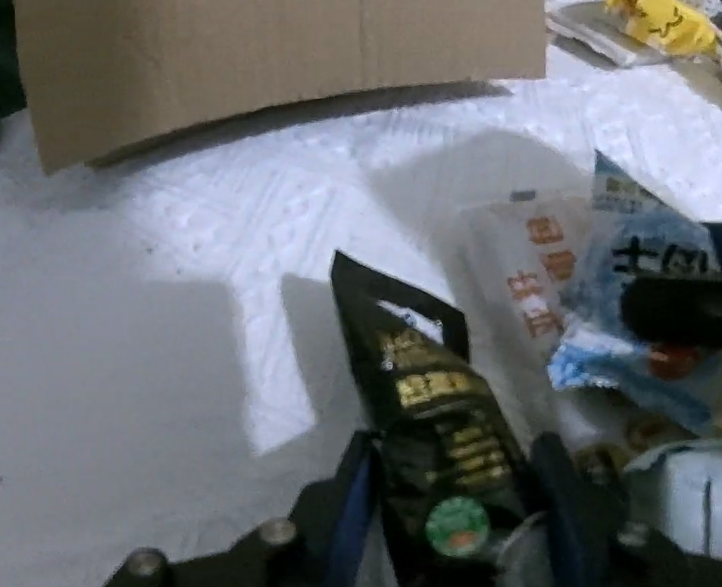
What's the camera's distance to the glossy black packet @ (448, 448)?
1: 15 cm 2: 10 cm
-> 2: 10 cm
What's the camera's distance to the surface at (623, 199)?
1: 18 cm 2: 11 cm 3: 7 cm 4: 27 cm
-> 2: 11 cm
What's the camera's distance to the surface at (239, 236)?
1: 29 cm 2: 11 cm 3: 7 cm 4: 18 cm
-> 4: 18 cm
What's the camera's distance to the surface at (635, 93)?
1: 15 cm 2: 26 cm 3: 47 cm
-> 2: 26 cm
